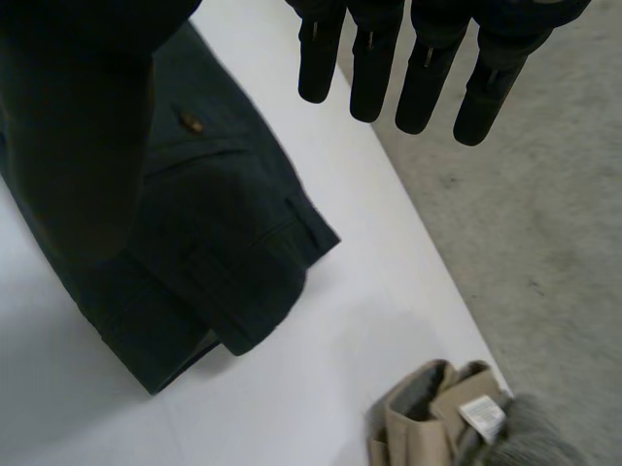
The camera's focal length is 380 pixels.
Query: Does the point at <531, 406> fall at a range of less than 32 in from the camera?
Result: Yes.
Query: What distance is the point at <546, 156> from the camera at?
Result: Somewhere near 555 mm.
